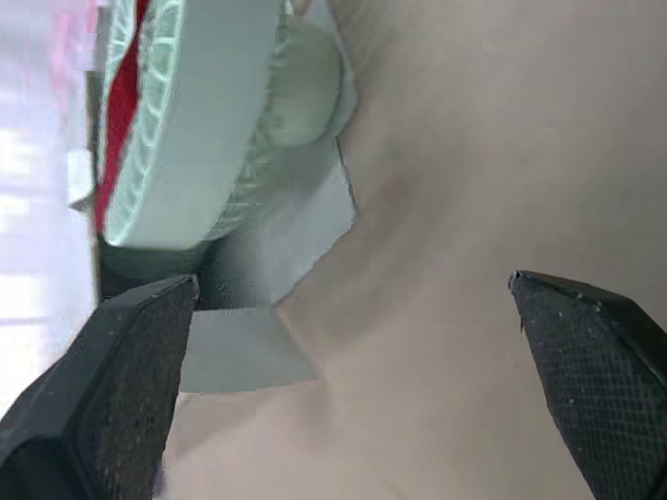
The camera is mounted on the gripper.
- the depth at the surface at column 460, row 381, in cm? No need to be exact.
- 14 centimetres
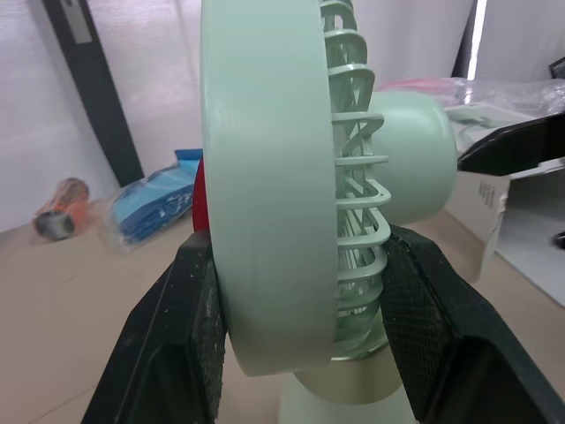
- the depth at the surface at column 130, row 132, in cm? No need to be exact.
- 69 centimetres
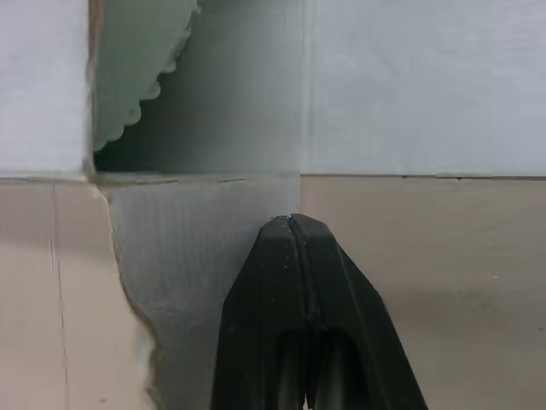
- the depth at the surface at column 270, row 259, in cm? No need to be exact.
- 7 centimetres
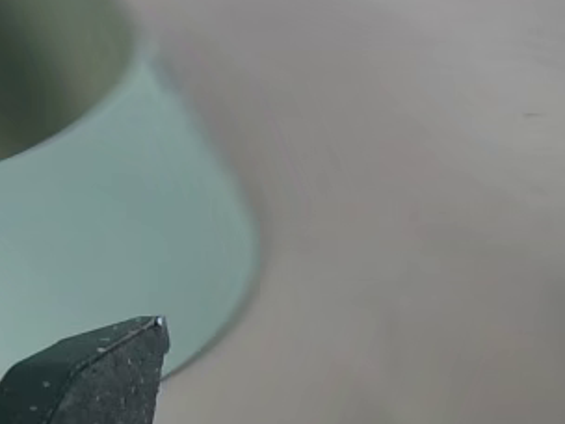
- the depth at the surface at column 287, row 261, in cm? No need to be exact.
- 19 centimetres
